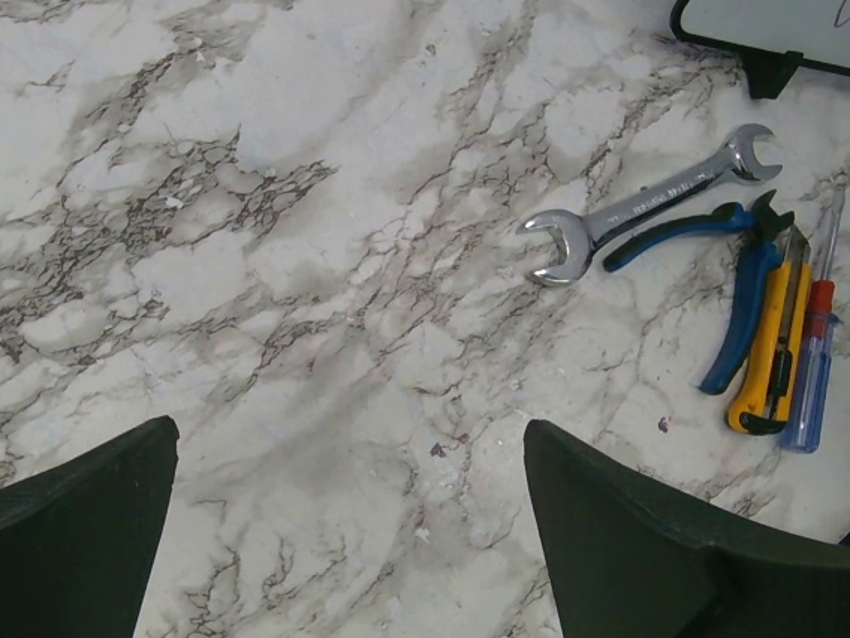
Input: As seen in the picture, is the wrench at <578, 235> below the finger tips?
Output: no
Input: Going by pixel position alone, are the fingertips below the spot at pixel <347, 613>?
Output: no
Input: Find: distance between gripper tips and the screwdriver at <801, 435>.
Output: about 36.4 centimeters
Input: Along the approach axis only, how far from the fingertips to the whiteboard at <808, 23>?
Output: about 33.4 centimeters
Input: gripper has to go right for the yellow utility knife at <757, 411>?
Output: yes
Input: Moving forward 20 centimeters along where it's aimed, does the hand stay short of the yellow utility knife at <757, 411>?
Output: no
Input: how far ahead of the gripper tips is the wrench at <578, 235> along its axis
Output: about 20.9 centimeters
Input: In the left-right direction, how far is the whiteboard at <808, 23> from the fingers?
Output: right: 29.2 centimeters
